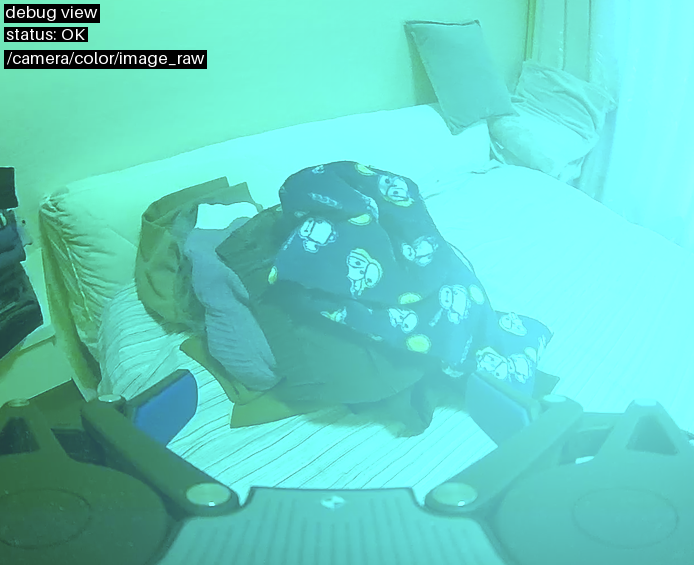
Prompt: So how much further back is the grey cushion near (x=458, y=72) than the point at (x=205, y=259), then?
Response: Approximately 70.7cm.

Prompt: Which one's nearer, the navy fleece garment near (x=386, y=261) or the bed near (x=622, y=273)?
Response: The navy fleece garment is the nearer one.

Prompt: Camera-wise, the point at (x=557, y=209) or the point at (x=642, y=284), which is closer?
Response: It's the point at (x=642, y=284).

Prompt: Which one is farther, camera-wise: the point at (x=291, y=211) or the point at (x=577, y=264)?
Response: the point at (x=577, y=264)

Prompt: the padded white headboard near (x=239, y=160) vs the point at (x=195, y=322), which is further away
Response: I'd go with the padded white headboard near (x=239, y=160).

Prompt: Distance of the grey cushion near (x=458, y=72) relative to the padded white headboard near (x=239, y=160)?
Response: About 88.1cm, straight-line.

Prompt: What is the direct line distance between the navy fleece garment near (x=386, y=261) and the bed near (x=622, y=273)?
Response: Approximately 81.0cm.

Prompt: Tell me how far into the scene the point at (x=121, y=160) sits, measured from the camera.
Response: Close to 87.2cm.

